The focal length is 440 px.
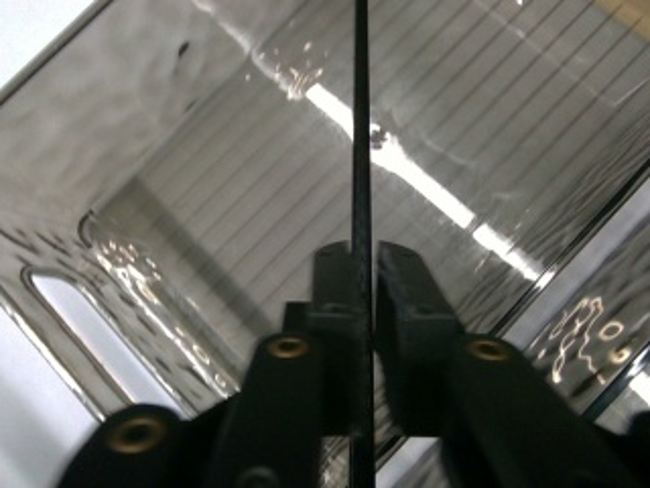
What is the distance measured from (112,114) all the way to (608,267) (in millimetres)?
212

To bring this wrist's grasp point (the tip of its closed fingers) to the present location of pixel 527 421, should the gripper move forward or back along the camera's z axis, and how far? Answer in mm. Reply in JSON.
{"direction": "back", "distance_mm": 58}

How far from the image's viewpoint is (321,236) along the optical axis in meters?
0.196

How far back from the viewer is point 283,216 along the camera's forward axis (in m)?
0.200

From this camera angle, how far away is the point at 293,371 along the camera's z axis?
6.4 cm

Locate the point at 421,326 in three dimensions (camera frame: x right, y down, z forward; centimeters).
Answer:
(1.6, 1.4, 7.3)

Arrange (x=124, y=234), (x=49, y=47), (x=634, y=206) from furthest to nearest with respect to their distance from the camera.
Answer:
(x=124, y=234) > (x=634, y=206) > (x=49, y=47)

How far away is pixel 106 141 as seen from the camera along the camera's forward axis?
0.611 ft

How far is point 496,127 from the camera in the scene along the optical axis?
19.3cm

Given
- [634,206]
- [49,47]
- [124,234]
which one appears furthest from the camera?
[124,234]

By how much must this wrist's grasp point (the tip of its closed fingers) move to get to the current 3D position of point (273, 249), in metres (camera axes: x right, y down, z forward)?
(-0.030, -0.004, 0.086)

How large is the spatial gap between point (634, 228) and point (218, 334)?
0.596 feet

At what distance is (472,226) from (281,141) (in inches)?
3.67

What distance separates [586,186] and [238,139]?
15.3 centimetres

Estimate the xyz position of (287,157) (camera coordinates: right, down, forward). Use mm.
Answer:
(-17, -40, 203)

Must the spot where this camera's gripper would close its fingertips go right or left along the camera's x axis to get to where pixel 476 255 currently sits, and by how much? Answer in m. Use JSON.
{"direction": "right", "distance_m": 0.057}

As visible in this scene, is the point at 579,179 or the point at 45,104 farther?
the point at 579,179

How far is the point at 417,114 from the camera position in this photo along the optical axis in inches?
7.79

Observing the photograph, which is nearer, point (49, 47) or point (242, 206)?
point (49, 47)

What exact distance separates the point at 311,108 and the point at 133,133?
0.081m

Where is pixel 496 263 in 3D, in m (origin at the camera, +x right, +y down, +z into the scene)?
(0.072, 0.008, 0.186)

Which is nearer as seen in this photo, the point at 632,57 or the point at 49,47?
the point at 49,47

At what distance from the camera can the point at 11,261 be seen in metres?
0.144

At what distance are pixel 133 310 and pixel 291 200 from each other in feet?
0.292

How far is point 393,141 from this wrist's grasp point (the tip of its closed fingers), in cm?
10.3

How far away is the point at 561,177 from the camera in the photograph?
0.187 metres

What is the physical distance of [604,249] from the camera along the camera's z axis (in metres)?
0.182
